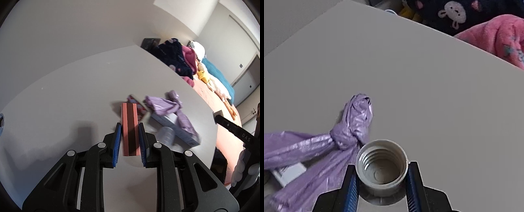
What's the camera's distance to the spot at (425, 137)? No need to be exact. 22 centimeters
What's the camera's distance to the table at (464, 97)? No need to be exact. 24 centimeters
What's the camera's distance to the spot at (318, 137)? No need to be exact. 21 centimeters
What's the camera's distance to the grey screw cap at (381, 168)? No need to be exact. 12 centimeters
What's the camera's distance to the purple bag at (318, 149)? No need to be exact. 21 centimeters
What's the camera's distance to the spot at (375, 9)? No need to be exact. 39 centimeters
